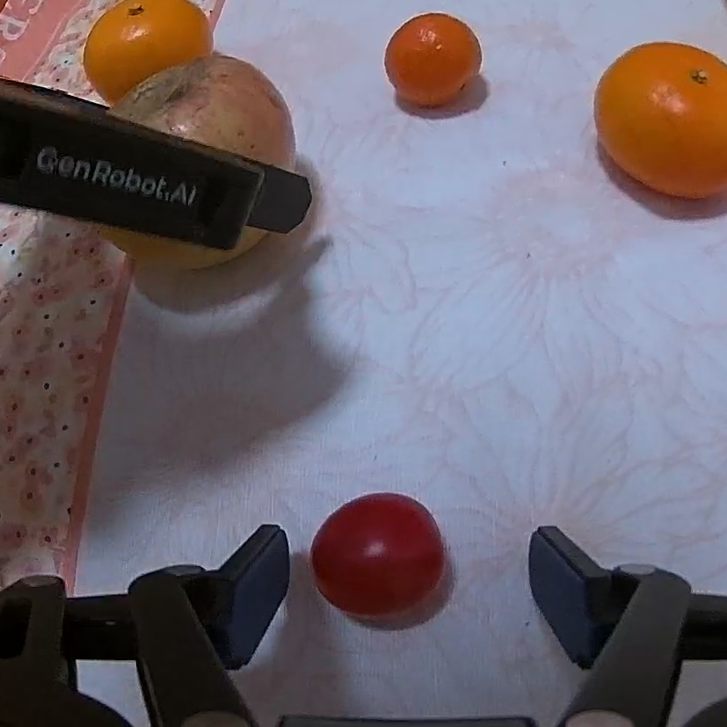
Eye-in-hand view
Q1. For a two-finger grasp, how wide is the red cherry tomato at (379, 556)? Answer in a sentence.
A1. Side to side, the width of the red cherry tomato at (379, 556) is about 1.3 in.

Q2. Where along the depth axis is the red cherry tomato at (379, 556), counting from the camera? Answer in a sentence.
A2. The red cherry tomato at (379, 556) has a depth from the camera of 6.0 in.

